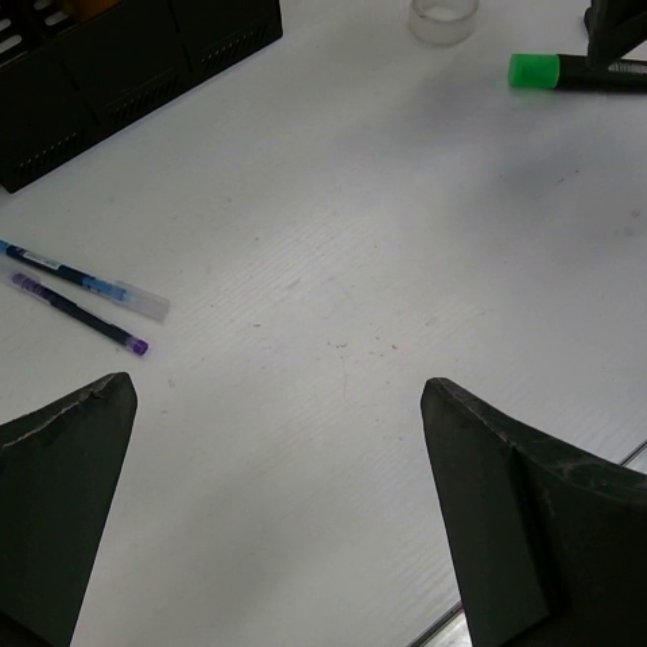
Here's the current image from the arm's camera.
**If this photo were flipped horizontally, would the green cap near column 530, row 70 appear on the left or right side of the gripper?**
left

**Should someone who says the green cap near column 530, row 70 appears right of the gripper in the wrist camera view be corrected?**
no

